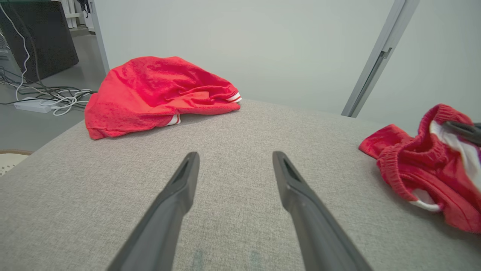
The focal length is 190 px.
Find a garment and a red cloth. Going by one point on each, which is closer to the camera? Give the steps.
Garment: at (428, 163), depth ~ 20.4 cm
Red cloth: at (156, 89), depth ~ 32.2 cm
Compare the depths: 20.4 < 32.2
Closer: garment
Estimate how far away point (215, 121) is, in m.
0.32
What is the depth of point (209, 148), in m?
0.26
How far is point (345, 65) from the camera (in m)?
0.62
